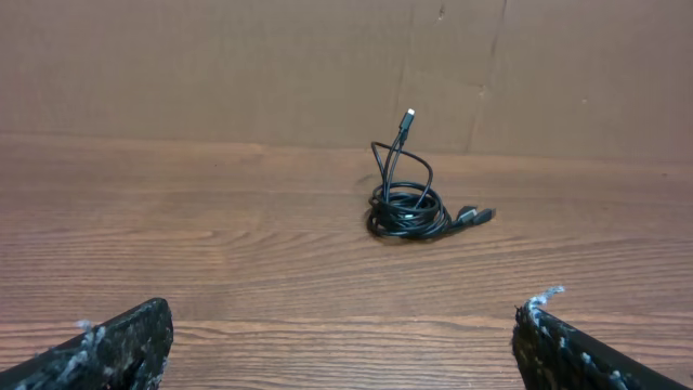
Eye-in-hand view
farther from camera: the spot at pixel (x=351, y=337) or the spot at pixel (x=482, y=191)?

The spot at pixel (x=482, y=191).

Checking: how far is the spot at pixel (x=578, y=86) from the spot at pixel (x=455, y=127)? A rough figure will do. Spell it out.

Nine inches.

Distance of the spot at pixel (x=412, y=43) from the lens? A rough figure will do. Spell it out.

Twenty-two inches.

In this picture, how far from the camera is the spot at pixel (x=345, y=101)? A rough figure will do. Spell it out.

Twenty-three inches.

Say how far the spot at pixel (x=482, y=191) is from the spot at pixel (x=345, y=101). A rough figure will do. Spell it out.

Ten inches.

quick q: the spot at pixel (x=601, y=268) farther from cam than the spot at pixel (x=455, y=127)? Yes or no?

No.

